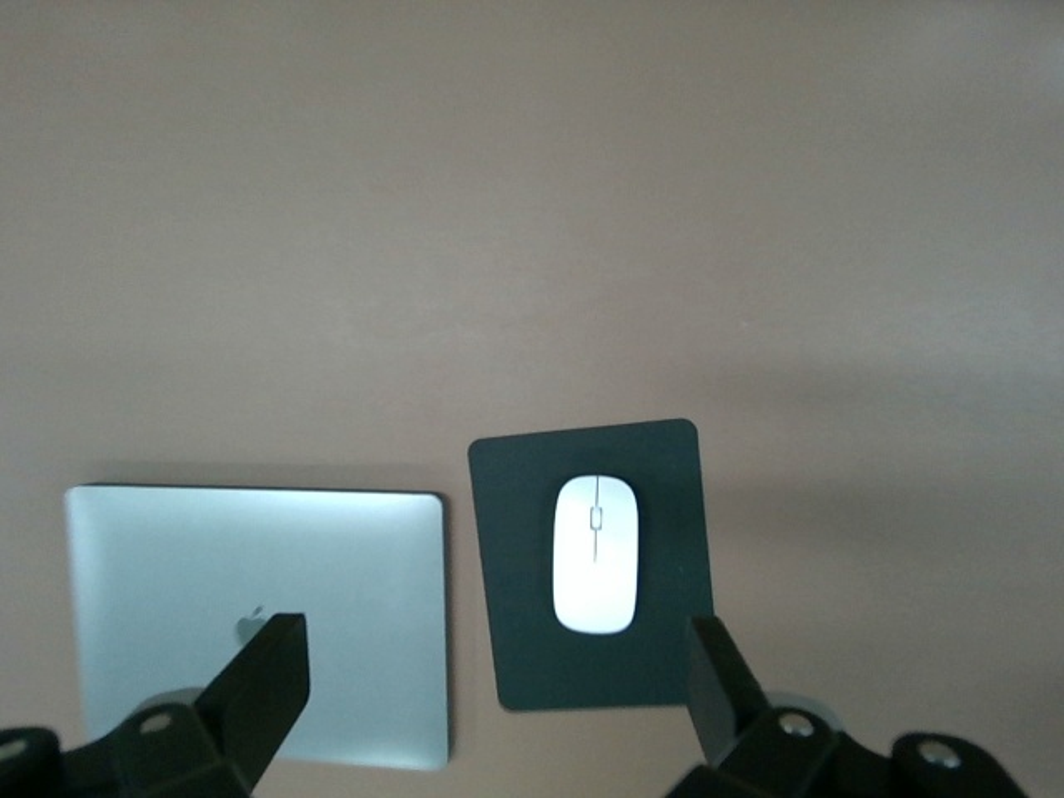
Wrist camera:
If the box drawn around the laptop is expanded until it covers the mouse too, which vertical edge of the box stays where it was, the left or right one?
left
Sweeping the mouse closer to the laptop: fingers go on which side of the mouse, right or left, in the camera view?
right
